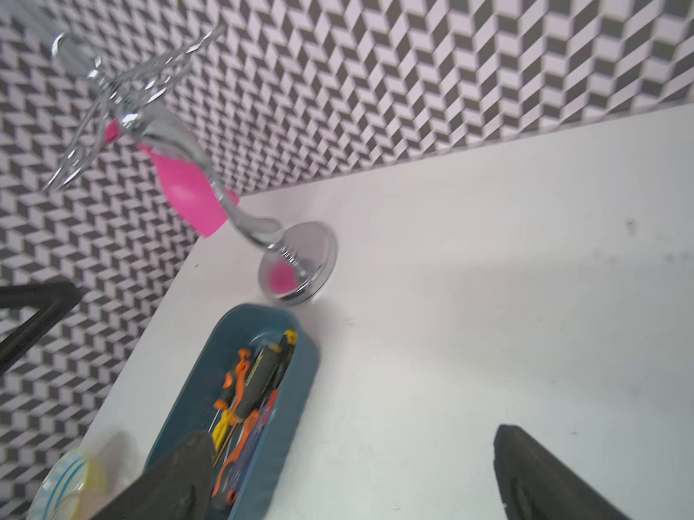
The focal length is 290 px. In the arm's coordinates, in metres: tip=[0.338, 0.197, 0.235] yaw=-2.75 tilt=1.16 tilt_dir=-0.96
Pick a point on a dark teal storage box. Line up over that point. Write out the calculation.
Dark teal storage box: at (251, 323)
Going straight down, the gripper lands at: (453, 482)
Gap right in the image ~ -0.240 m
Gap up in the image ~ 0.182 m
Image right, in the arm's axes = (cos(yaw), sin(yaw)) = (cos(-2.75), sin(-2.75)) = (-0.924, -0.382)
Image up, in the arm's axes = (-sin(yaw), cos(yaw)) = (0.382, -0.924)
Move = gap right * image right + gap up * image up = -0.240 * (-0.924, -0.382) + 0.182 * (0.382, -0.924) = (0.291, -0.076) m
Goal = tip + move = (0.338, 0.197) + (0.291, -0.076) = (0.629, 0.121) m
Distance to move = sqrt(0.291**2 + (-0.076)**2) = 0.301 m
Already lined up (within 0.02 m)? 0.301 >= 0.02, so no
